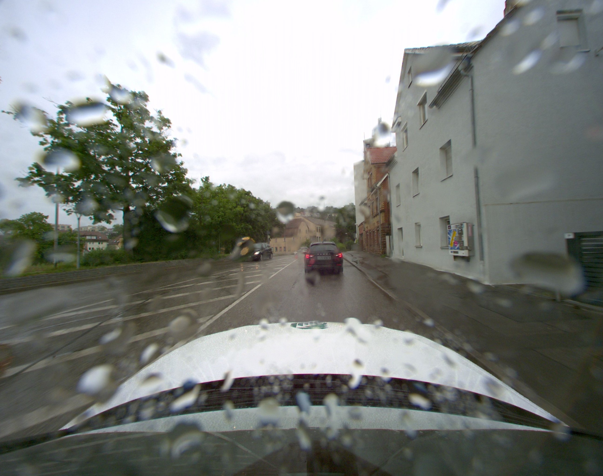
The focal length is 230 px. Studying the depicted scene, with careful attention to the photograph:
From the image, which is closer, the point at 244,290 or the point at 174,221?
the point at 244,290

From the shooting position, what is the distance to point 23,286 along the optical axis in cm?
492

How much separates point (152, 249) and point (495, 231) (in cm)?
1707

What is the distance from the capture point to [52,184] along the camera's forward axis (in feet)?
41.1

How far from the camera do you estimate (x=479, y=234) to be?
21.2 ft

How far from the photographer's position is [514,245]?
6.24 meters

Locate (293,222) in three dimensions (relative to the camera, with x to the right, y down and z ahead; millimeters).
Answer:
(-4348, -4969, 77600)

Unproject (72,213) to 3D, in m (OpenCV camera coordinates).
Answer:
(-14.07, -1.39, 13.63)

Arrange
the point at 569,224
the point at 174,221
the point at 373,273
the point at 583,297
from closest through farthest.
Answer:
the point at 583,297 < the point at 569,224 < the point at 373,273 < the point at 174,221

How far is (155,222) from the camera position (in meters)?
14.7

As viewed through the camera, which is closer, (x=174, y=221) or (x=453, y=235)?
(x=453, y=235)

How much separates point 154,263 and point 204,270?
321 centimetres

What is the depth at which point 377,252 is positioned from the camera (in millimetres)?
20759

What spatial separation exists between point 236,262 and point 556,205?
56.0 ft

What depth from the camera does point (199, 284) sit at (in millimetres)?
8216

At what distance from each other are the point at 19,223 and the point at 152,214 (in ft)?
203

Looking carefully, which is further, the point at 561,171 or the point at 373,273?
the point at 373,273

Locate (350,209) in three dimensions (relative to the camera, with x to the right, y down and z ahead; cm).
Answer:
(1530, -930, 7681)

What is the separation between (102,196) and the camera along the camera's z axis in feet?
46.2

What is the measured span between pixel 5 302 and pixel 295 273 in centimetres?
823

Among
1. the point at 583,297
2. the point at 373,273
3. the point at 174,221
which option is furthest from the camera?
the point at 174,221

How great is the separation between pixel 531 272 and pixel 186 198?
20.1m

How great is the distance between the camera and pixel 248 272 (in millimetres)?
11058
